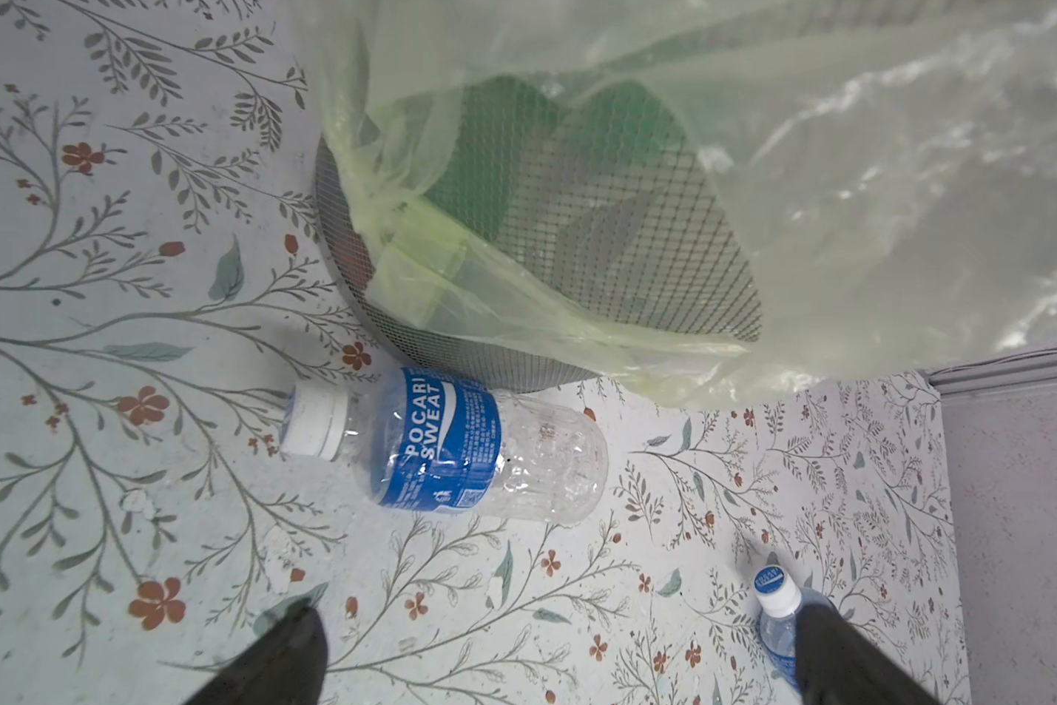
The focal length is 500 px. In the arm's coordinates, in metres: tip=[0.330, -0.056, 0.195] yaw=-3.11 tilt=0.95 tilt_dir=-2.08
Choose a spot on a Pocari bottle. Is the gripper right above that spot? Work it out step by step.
Pocari bottle: pixel (450, 449)
Spot straight below the gripper: (343, 562)
Gap right in the image ~ 0.024 m
Gap up in the image ~ 0.046 m
Image right, in the arm's axes = (cos(yaw), sin(yaw)) = (cos(-3.11), sin(-3.11)) = (-1.000, -0.032)
Image up, in the arm's axes = (-sin(yaw), cos(yaw)) = (0.032, -1.000)
Move = gap right * image right + gap up * image up = 0.024 * (-1.000, -0.032) + 0.046 * (0.032, -1.000) = (-0.023, -0.047) m
Target = tip + move = (0.330, -0.056) + (-0.023, -0.047) = (0.307, -0.103) m
Distance to move = sqrt((-0.023)**2 + (-0.047)**2) = 0.052 m
Lined up (within 0.02 m)? 0.052 >= 0.02, so no
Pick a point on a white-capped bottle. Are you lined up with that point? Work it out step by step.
White-capped bottle: pixel (775, 590)
Spot straight below the gripper: (343, 562)
Gap right in the image ~ 0.295 m
Gap up in the image ~ -0.030 m
Image right, in the arm's axes = (cos(yaw), sin(yaw)) = (cos(-3.11), sin(-3.11)) = (-1.000, -0.032)
Image up, in the arm's axes = (-sin(yaw), cos(yaw)) = (0.032, -1.000)
Move = gap right * image right + gap up * image up = 0.295 * (-1.000, -0.032) + (-0.030) * (0.032, -1.000) = (-0.296, 0.021) m
Target = tip + move = (0.330, -0.056) + (-0.296, 0.021) = (0.034, -0.035) m
Distance to move = sqrt((-0.296)**2 + 0.021**2) = 0.297 m
Lined up (within 0.02 m)? 0.297 >= 0.02, so no
